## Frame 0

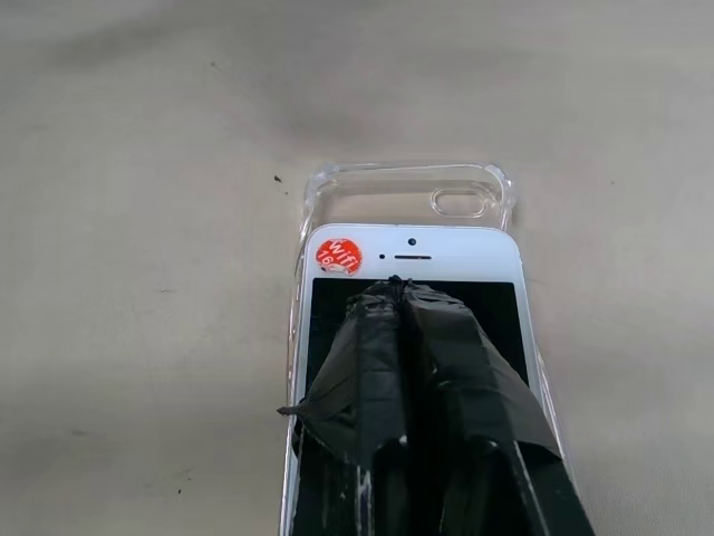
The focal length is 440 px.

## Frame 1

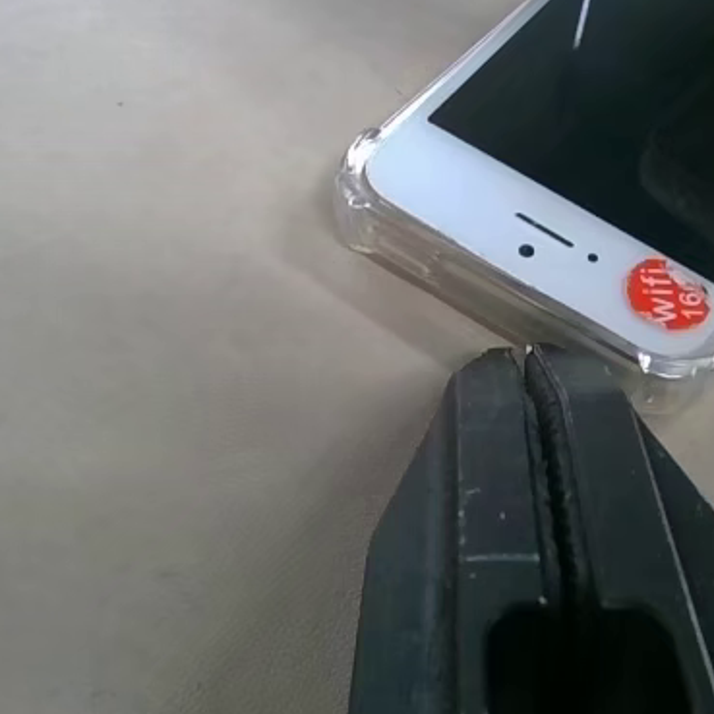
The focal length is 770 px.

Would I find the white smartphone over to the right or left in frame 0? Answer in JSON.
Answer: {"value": "right"}
